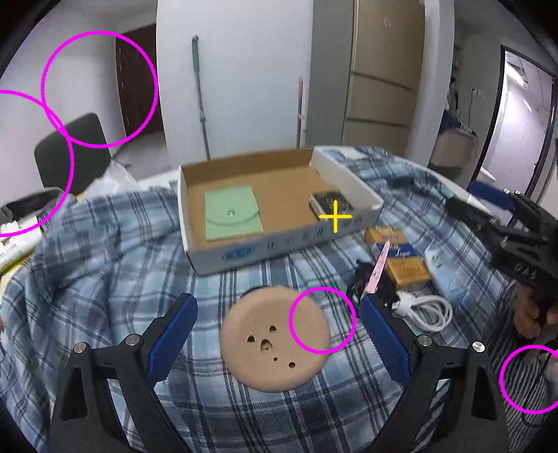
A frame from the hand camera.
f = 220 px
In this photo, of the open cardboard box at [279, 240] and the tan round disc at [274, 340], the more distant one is the open cardboard box.
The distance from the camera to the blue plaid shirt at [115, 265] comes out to 0.194 metres.
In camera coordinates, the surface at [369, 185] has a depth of 0.365 metres.
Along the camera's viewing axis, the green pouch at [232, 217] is 0.266 metres out.
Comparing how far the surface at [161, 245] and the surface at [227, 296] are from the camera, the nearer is the surface at [227, 296].
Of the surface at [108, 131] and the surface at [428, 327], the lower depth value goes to the surface at [428, 327].
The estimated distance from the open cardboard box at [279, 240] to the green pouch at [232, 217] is 0.083 metres.
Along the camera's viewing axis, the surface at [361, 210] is 0.239 metres out.
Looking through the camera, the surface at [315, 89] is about 1.113 metres away.
